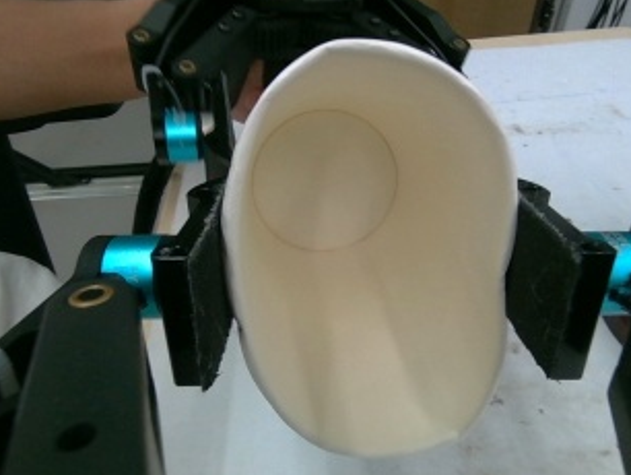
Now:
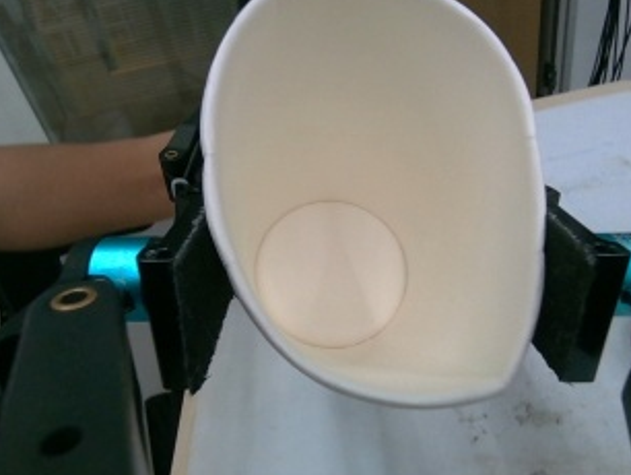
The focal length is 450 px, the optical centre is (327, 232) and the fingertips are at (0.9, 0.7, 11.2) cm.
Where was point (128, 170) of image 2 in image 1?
[92, 38]
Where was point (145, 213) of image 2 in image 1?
[112, 91]
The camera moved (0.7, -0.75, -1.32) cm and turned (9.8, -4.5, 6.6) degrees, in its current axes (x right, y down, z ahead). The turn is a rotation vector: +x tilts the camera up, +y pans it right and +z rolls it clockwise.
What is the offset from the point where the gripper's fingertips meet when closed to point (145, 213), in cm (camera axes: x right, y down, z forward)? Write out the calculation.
Same point in image 1: (112, 91)
Lens distortion: small, but there's too little parallax to triangulate reliably
Depth by eye ≈ 33.2 cm
Right of the camera = (x - centre x) × depth / focal length = (145 - 327) × 33.2 / 450 = -13.4 cm
Down from the camera = (y - centre y) × depth / focal length = (213 - 232) × 33.2 / 450 = -1.4 cm
Offset = (right, down, depth) - fingertips = (-13.4, -1.4, 33.2) - (0.9, 0.7, 11.2) = (-14.3, -2.1, 22.0) cm
Between the fingers? no
